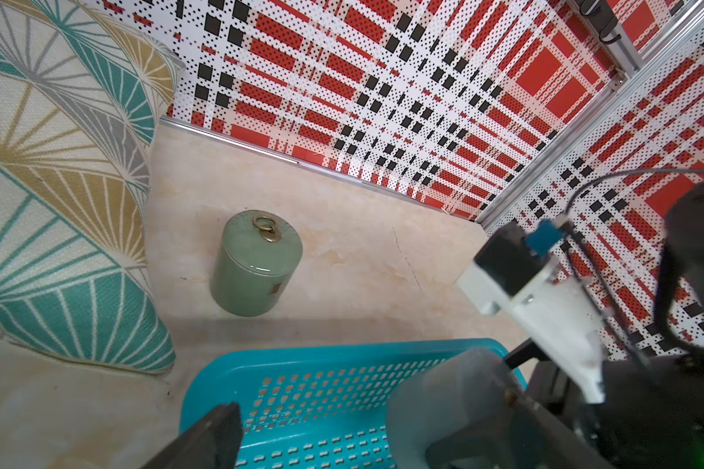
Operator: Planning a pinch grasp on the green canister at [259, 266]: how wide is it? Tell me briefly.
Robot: I'd put it at 7.4 centimetres.
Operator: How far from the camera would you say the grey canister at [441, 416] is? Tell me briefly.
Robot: It's about 19.8 centimetres away.
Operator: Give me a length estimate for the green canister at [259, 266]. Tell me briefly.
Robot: around 11.4 centimetres
